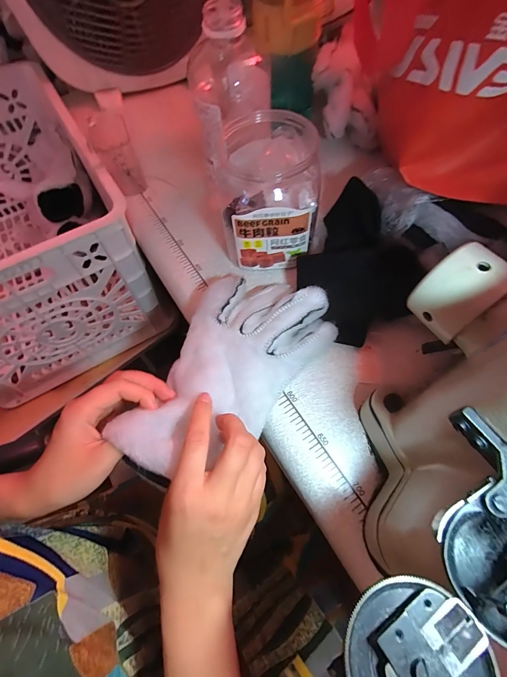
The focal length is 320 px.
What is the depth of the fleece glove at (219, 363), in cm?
30.9
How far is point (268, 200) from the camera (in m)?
0.316
